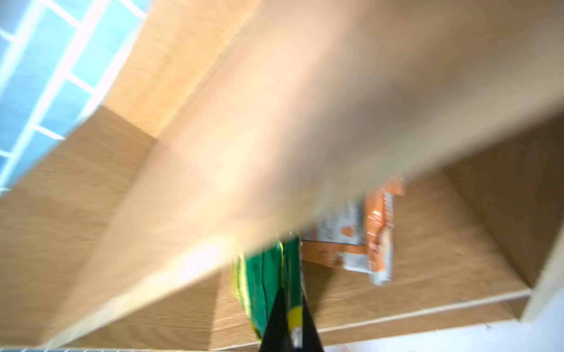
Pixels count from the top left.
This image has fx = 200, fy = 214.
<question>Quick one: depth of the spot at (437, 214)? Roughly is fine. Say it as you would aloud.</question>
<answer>Fifteen centimetres.</answer>
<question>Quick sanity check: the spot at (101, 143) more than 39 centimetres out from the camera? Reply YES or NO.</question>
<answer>NO.</answer>
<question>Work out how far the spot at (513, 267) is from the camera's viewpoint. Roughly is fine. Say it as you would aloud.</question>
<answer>Twelve centimetres.</answer>
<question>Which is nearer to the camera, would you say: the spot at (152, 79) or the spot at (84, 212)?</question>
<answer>The spot at (84, 212).</answer>
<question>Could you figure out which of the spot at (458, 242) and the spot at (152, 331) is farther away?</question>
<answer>The spot at (152, 331).</answer>
